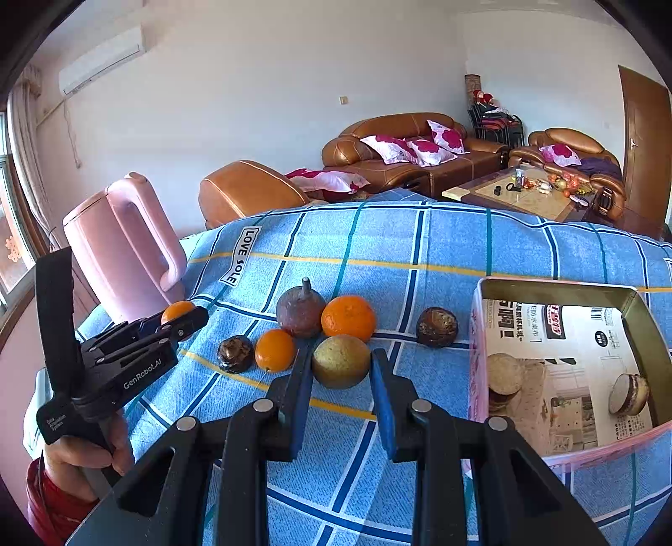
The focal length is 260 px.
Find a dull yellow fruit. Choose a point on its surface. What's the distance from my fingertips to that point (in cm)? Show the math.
Where the fingertips would meet: at (340, 360), depth ≈ 12.9 cm
Dull yellow fruit: at (341, 360), depth ≈ 11.3 cm
Ahead = object depth − fingertip depth = 11.3 − 12.9 = -1.6 cm
Right of the fingertips ≈ 0.0 cm
Down from the fingertips ≈ -0.4 cm
Straight-line distance = √(ahead² + right² + down²) = √((-1.6)² + 0.0² + (-0.4)²) = 1.6 cm
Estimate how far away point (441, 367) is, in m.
0.190
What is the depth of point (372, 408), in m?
0.174
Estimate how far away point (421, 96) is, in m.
2.491
